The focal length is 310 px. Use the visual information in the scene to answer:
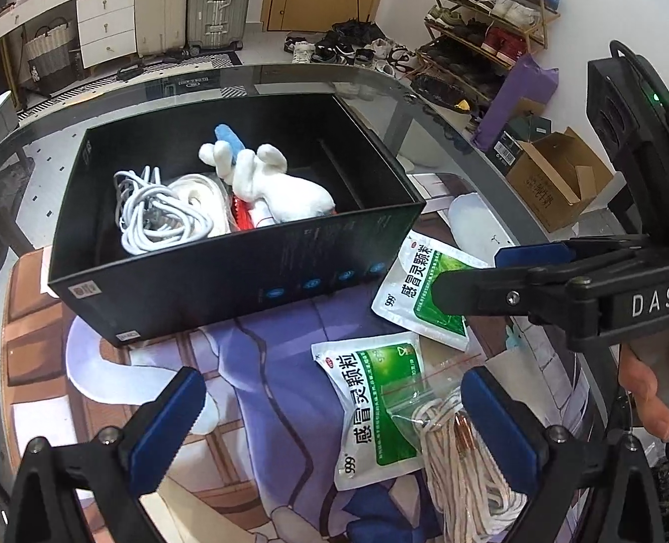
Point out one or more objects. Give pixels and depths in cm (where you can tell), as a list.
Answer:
- black box (237, 228)
- white cable (157, 213)
- white plush toy (277, 184): 17.7 cm

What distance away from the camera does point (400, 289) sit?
201mm

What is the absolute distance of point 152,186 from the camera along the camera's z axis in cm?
13.9

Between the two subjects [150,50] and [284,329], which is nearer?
[284,329]

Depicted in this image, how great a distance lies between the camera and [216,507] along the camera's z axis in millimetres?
110

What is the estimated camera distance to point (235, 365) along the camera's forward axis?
0.507ft

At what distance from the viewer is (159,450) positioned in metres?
0.065

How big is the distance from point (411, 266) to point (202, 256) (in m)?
0.149

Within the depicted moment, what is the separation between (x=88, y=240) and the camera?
0.125 metres

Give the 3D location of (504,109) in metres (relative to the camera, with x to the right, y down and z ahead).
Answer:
(0.767, -0.744, 1.088)

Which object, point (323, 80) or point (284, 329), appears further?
point (323, 80)

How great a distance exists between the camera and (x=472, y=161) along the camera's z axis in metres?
0.363

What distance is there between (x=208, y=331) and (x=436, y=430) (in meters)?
0.136

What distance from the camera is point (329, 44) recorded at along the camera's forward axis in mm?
1489

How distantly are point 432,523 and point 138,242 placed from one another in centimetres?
21.2

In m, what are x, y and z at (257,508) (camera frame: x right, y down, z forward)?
(-0.039, 0.118, 0.115)

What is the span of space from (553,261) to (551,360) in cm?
10.1

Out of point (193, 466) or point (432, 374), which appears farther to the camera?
point (432, 374)
